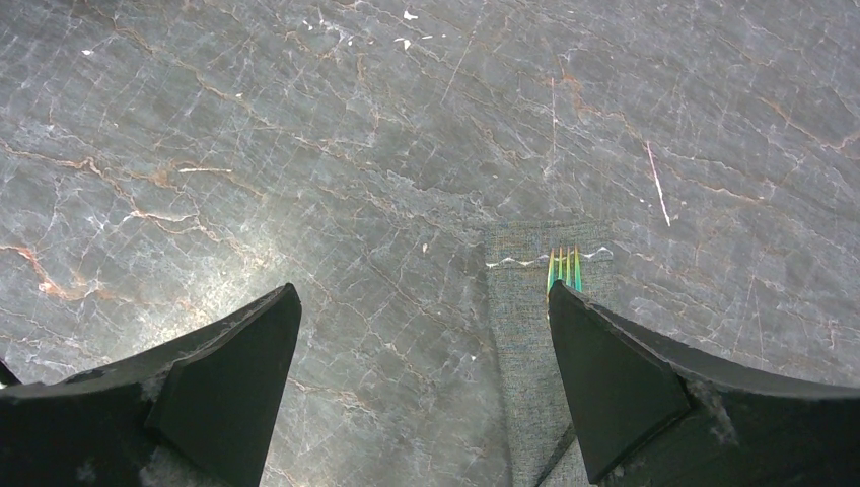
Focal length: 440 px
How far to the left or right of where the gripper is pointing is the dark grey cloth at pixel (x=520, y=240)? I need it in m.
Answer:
0.060 m to the right
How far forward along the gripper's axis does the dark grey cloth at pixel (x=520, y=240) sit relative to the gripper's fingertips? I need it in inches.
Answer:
3.8 in
